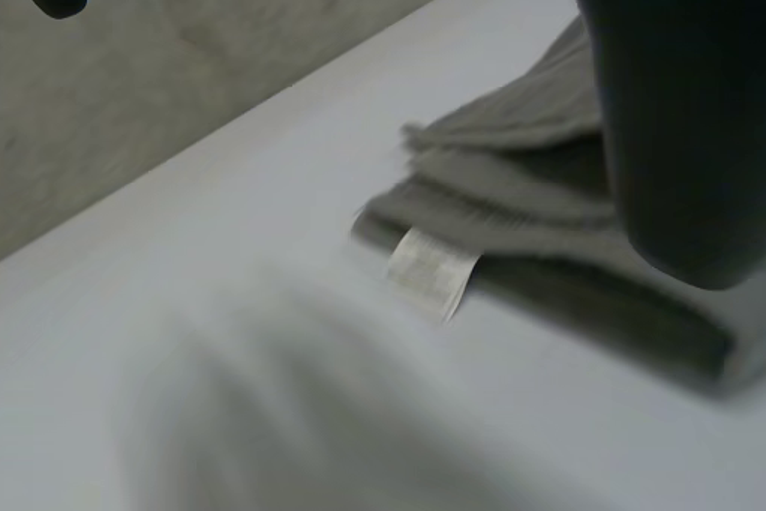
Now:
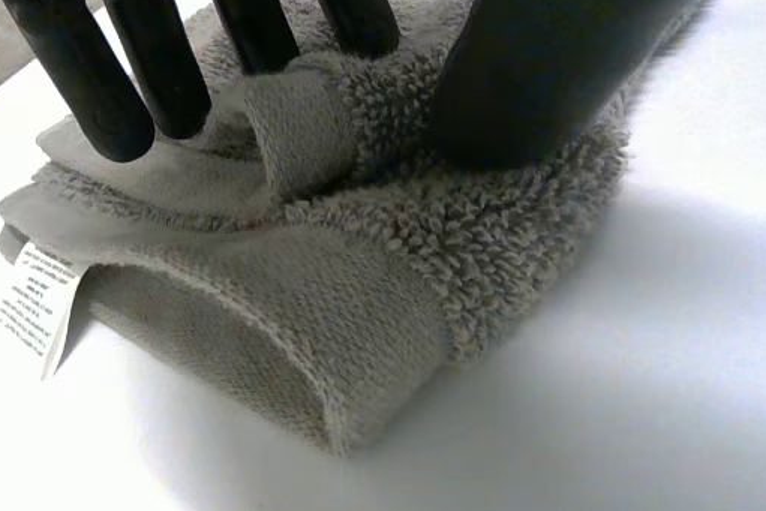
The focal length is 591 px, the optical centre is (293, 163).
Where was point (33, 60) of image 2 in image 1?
[299, 82]
